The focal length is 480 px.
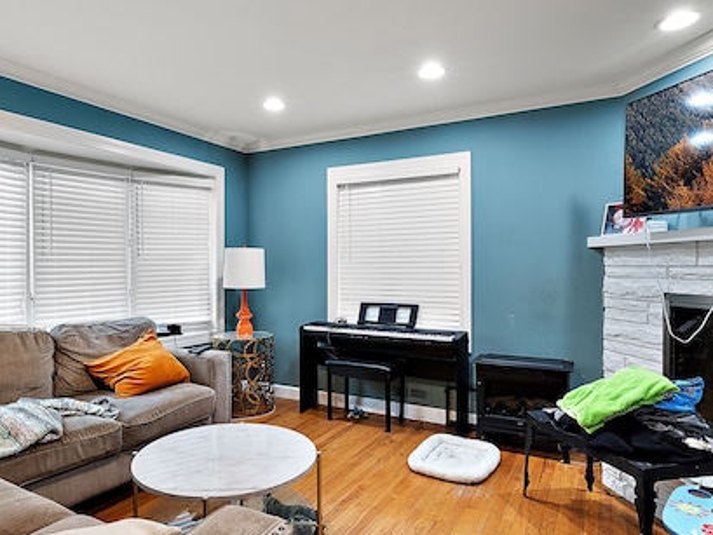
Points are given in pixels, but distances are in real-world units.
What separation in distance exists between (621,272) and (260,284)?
267 cm

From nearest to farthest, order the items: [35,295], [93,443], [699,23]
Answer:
1. [93,443]
2. [699,23]
3. [35,295]

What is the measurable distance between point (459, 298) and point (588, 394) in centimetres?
153

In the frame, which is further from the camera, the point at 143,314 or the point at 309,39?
the point at 143,314

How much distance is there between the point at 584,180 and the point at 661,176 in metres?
0.81

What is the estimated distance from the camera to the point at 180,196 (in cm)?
415

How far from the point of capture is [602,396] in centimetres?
233

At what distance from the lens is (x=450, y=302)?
3.94 meters

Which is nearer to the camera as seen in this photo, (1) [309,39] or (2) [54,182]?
(1) [309,39]

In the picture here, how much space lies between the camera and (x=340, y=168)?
4335mm

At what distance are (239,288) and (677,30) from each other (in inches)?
135

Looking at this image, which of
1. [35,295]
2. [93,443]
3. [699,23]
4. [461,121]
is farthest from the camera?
[461,121]

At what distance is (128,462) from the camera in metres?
2.41

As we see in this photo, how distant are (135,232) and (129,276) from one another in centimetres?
37

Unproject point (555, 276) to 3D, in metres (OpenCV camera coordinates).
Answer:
(1.42, 0.07, 3.58)

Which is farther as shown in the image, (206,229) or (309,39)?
(206,229)

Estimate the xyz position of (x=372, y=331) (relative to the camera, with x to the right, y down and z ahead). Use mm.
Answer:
(109, 522, 3828)

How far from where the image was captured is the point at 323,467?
2.97 m

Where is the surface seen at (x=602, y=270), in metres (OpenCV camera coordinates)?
(1.67, 0.03, 3.43)

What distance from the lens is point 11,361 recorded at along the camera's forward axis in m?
2.50

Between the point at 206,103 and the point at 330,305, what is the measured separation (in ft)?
6.51

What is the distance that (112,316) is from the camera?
3.66 m

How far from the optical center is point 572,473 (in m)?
2.98
